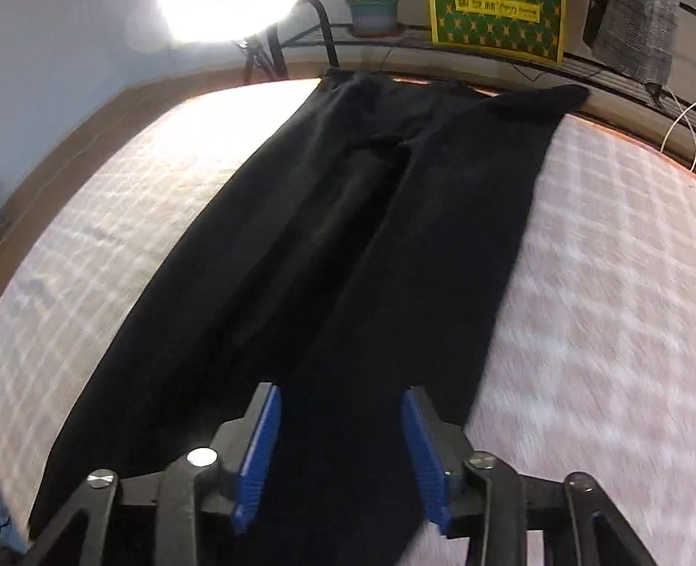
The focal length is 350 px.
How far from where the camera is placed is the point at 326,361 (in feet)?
0.576

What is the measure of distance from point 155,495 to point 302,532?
9.6 cm

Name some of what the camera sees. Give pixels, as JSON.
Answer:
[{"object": "checked quilted mattress cover", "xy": [646, 303]}]

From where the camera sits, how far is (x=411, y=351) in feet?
0.565

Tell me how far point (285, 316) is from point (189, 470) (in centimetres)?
13.9

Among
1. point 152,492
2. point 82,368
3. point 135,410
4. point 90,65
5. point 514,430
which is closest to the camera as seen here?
point 152,492

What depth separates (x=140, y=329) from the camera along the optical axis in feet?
0.662

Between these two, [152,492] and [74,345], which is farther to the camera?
[74,345]

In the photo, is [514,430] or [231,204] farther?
[231,204]

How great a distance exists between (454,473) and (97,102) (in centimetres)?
293.9

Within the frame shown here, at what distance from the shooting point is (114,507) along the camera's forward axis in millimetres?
54

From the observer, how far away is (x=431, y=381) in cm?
16.2

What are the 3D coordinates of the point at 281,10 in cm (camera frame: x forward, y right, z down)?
(49.0, -11.6, -50.2)

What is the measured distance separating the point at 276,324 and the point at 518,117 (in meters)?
0.285

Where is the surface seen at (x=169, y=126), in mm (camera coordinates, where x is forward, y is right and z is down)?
(482, -290, -261)

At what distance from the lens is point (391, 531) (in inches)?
4.95

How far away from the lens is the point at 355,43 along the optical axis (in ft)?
2.731

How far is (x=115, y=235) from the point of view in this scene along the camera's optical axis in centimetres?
32.8
